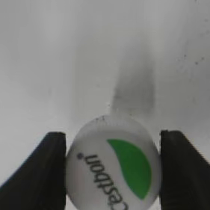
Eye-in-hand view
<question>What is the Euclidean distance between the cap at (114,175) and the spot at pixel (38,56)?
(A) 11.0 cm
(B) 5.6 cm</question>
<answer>B</answer>
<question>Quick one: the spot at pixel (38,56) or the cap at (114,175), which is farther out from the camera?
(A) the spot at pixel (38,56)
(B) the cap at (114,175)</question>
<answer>A</answer>
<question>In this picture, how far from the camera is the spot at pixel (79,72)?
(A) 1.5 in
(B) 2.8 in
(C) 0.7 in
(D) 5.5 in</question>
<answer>D</answer>
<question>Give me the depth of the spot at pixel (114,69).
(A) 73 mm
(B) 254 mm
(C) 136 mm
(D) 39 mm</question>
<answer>C</answer>
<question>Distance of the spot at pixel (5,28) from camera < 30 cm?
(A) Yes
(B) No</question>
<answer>A</answer>
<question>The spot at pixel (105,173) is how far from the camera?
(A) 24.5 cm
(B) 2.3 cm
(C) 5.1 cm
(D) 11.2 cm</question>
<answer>D</answer>
